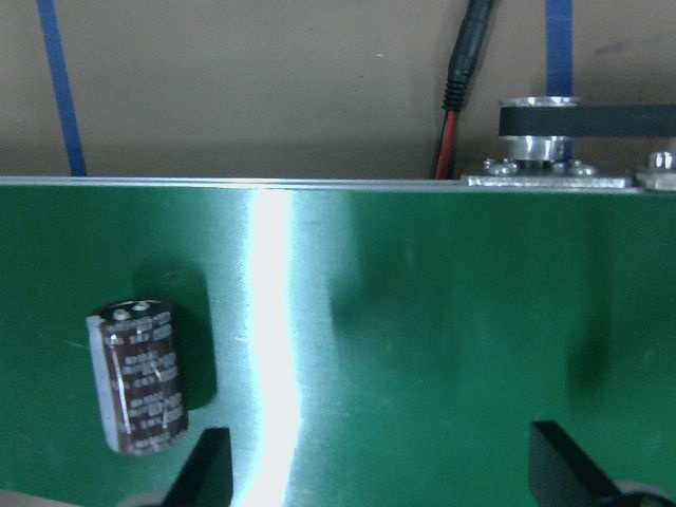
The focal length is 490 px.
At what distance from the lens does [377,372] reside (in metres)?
0.177

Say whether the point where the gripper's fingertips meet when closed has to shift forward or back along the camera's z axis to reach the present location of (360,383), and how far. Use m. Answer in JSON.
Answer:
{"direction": "forward", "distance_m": 0.020}

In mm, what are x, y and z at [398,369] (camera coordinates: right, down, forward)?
(21, 41, 175)

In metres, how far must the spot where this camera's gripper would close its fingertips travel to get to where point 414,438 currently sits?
0.027

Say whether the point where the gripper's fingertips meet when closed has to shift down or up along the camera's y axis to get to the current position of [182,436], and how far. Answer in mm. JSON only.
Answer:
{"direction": "down", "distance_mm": 20}

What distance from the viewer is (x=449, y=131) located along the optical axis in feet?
0.697

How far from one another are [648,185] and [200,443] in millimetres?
145

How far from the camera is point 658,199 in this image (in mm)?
140

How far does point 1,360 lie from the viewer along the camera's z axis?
227 mm

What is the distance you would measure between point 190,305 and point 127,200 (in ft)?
0.154

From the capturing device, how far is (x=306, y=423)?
0.190 meters

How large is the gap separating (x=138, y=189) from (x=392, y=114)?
114 millimetres

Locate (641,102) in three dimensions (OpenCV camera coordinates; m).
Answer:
(0.122, -0.061, 0.198)

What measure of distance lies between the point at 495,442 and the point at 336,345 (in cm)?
6.5

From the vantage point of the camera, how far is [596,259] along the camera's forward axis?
0.149 m

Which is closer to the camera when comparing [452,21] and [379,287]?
[379,287]

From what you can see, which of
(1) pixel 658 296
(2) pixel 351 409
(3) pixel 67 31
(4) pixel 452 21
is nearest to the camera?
(1) pixel 658 296

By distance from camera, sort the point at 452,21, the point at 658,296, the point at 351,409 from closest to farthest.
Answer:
1. the point at 658,296
2. the point at 351,409
3. the point at 452,21

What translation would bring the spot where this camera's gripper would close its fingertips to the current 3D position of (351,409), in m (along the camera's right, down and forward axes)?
(-0.008, 0.001, 0.024)

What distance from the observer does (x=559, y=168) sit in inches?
6.56

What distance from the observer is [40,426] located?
229 millimetres

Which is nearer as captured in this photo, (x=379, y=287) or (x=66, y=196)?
(x=379, y=287)

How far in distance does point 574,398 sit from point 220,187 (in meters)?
0.141

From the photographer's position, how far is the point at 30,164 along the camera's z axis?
0.916 ft

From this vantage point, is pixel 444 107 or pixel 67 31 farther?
pixel 67 31

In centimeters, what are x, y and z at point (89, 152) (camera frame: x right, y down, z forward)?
(-13.7, -5.5, 26.8)

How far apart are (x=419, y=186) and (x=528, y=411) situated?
85 millimetres
